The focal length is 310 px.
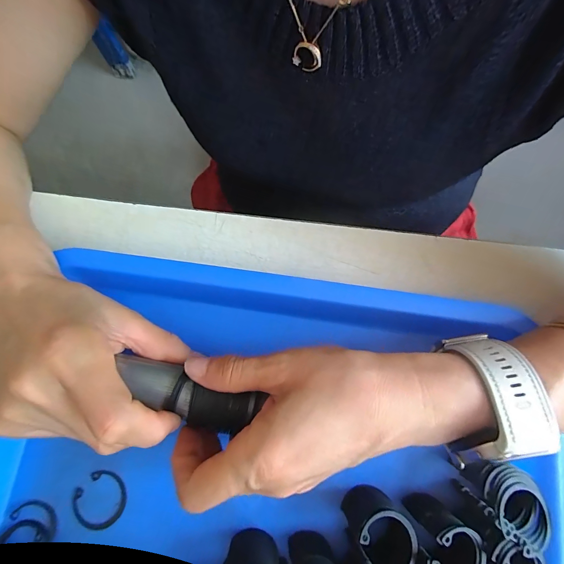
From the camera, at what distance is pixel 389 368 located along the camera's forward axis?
155 mm

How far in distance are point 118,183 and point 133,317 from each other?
3.469 ft

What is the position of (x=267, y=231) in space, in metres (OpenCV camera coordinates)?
(-0.012, -0.042, 0.259)

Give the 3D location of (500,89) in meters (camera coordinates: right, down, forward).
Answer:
(0.109, -0.096, 0.156)

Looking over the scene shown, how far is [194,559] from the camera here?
0.679 ft

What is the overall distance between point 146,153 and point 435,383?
4.113 feet

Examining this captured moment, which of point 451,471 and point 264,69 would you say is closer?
point 264,69

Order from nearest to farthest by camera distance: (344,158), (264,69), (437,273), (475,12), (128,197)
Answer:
(475,12), (264,69), (344,158), (437,273), (128,197)

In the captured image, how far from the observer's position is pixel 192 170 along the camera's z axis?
42.69 inches

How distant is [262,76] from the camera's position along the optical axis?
18.3 centimetres

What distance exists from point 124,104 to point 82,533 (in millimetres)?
1245

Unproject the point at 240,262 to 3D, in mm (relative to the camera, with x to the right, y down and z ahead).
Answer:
(-34, -16, 257)

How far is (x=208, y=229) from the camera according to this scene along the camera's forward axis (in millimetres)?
262

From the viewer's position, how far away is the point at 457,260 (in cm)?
24.3

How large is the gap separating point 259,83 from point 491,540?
0.30 metres

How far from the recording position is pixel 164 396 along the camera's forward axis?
0.18 meters

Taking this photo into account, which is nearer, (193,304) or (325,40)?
(325,40)

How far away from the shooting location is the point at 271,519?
0.22m

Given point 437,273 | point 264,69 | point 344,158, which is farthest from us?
point 437,273

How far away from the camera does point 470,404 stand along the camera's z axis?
14.9cm

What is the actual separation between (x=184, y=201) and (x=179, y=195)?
0.097ft

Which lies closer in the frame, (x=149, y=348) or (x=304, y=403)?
(x=304, y=403)

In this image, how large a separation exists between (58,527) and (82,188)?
1.03m
